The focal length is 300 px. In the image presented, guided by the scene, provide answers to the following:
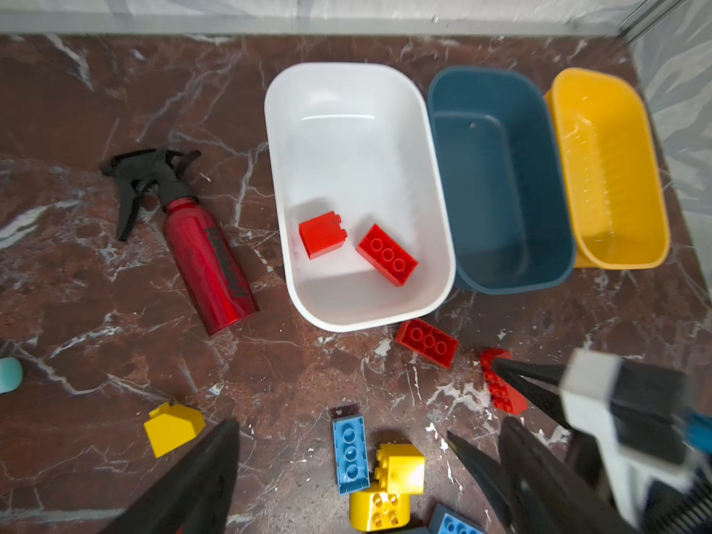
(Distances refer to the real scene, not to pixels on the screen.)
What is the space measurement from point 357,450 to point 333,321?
0.130 meters

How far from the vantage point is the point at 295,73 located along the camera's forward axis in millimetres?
291

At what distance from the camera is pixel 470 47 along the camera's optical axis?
0.426 m

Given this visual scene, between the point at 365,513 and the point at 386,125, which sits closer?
the point at 365,513

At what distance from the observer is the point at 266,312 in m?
0.317

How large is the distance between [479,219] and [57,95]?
18.56 inches

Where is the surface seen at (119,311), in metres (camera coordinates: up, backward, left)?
(-0.039, -0.290, 0.220)

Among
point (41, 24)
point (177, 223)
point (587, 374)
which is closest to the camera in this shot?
point (587, 374)

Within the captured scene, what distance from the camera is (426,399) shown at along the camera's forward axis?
33.9 centimetres

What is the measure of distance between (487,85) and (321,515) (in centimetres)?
48.3

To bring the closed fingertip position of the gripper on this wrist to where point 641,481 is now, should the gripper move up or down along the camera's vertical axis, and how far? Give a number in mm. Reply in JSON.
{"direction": "down", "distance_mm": 61}

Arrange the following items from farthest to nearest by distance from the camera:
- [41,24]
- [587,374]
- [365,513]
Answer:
[41,24]
[365,513]
[587,374]

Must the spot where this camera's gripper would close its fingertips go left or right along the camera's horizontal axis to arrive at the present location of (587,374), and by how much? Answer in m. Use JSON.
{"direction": "right", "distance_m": 0.117}

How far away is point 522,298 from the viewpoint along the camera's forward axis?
0.385 m

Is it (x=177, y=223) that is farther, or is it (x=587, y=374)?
(x=177, y=223)

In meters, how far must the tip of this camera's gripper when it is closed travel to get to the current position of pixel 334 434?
0.233

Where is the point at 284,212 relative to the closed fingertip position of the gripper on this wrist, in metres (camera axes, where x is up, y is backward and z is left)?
(0.098, -0.186, 0.069)

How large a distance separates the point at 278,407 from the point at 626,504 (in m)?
0.270

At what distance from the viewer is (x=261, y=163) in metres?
0.338

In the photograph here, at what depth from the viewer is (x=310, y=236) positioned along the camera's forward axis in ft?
0.992

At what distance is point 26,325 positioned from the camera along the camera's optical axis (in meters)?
0.275

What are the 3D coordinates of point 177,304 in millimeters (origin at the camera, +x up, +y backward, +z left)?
(-34, -301, 173)

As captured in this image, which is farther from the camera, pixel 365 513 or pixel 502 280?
pixel 502 280

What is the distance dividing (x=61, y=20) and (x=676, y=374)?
574 millimetres

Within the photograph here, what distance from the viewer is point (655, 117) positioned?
537 millimetres

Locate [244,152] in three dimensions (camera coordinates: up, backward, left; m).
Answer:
(0.118, -0.336, 0.122)

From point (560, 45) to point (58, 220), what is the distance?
2.293 feet
